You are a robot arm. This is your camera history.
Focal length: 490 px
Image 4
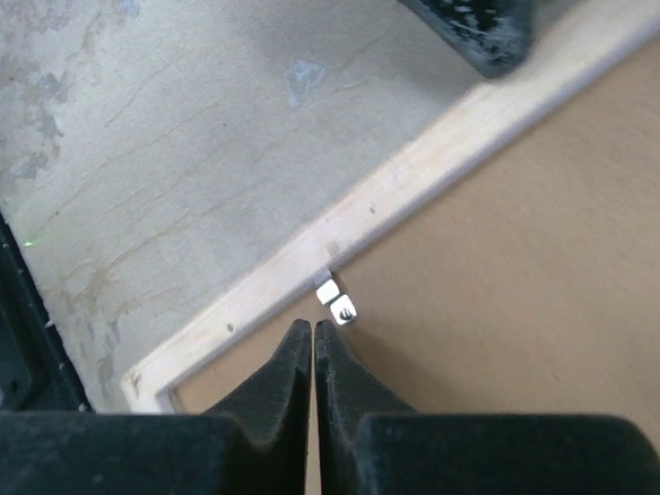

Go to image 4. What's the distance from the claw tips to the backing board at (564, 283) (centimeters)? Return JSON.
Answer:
{"result_cm": 7}
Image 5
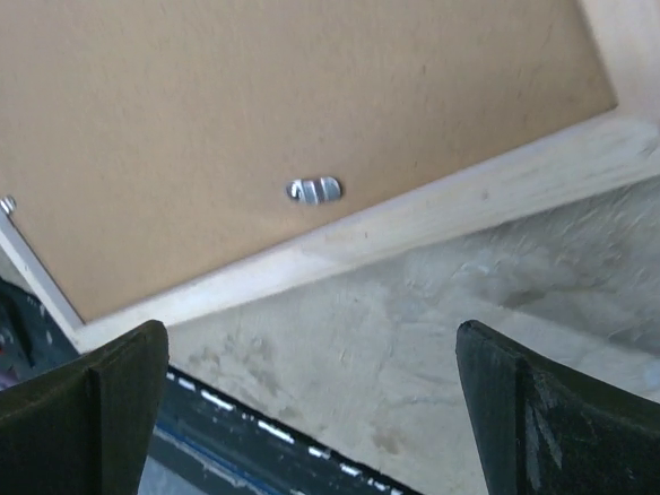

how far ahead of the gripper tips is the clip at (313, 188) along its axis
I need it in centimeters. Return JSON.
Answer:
{"result_cm": 5}
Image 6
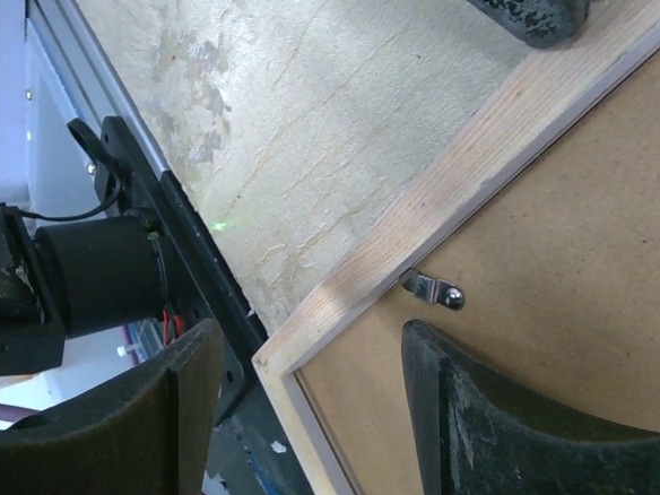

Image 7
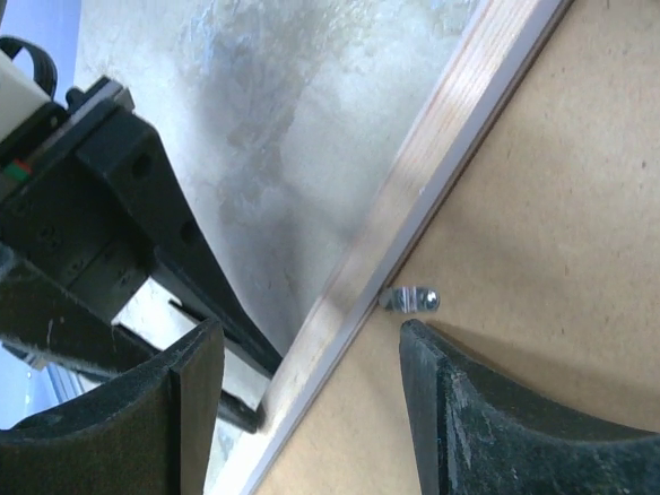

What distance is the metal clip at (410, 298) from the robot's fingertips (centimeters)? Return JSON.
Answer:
{"result_cm": 3}
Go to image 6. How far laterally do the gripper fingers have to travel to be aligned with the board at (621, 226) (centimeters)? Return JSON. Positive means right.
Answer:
{"right_cm": 7}
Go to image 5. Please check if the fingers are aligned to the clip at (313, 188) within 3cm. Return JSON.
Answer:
{"result": true}
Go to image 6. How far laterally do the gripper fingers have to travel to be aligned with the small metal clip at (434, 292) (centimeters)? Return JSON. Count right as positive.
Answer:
{"right_cm": 4}
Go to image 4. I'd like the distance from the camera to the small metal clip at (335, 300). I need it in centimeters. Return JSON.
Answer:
{"result_cm": 16}
